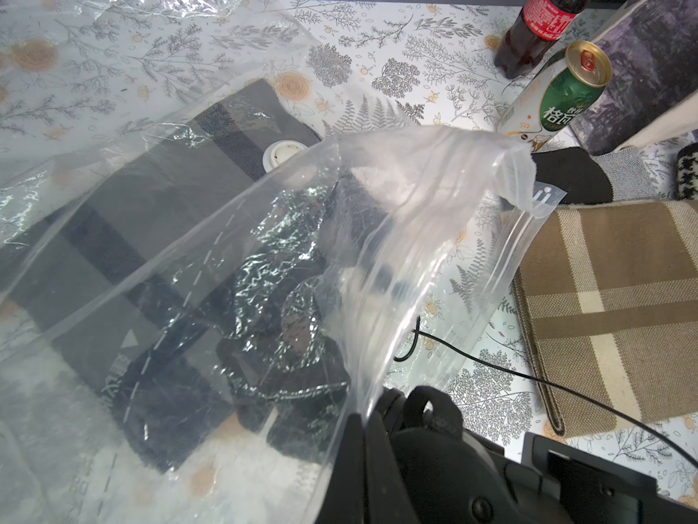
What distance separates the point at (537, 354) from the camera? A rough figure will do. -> About 31 cm.
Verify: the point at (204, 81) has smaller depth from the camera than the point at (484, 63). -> yes
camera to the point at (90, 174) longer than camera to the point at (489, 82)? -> no
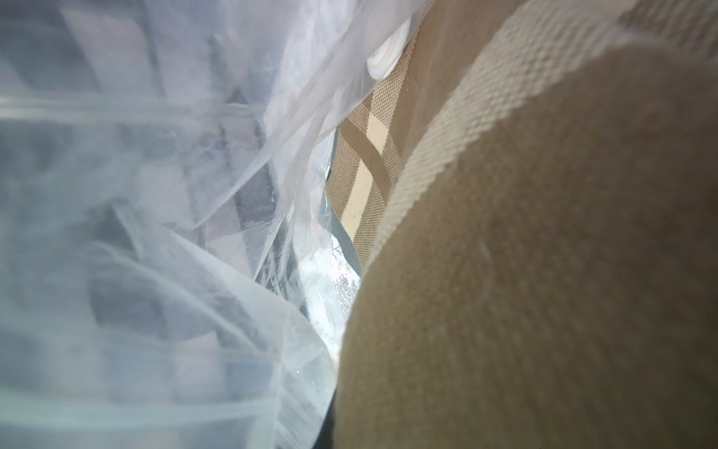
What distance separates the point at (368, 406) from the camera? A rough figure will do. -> About 6 cm.
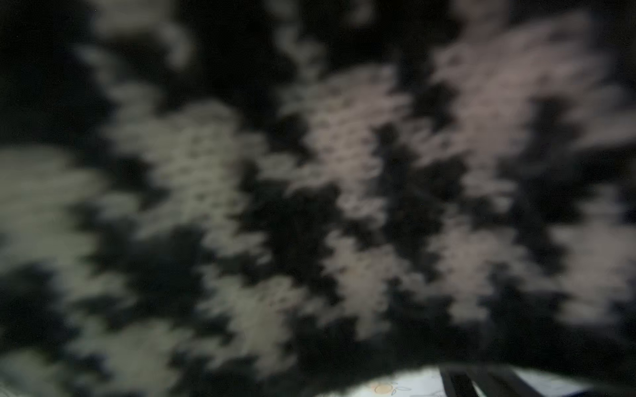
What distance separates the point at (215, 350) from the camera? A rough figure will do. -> About 3 cm.
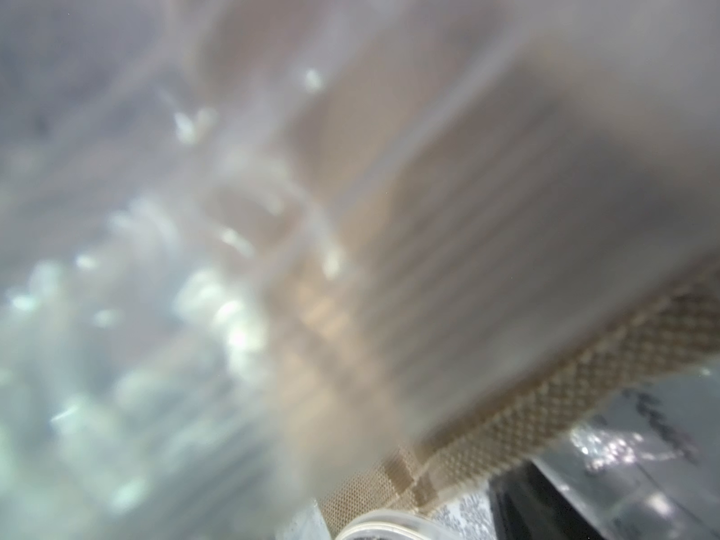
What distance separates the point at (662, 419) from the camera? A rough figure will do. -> About 6 cm.
